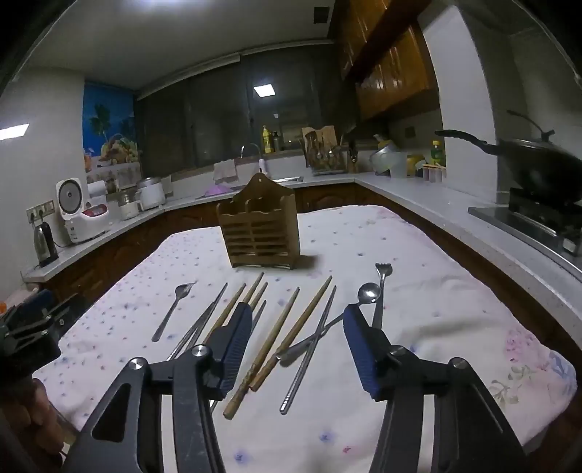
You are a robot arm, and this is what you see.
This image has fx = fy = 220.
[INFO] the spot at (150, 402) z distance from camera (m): 0.051
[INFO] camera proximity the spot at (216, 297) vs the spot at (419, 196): spot at (216, 297)
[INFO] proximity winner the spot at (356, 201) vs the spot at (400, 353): spot at (400, 353)
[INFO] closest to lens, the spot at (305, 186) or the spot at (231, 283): spot at (231, 283)
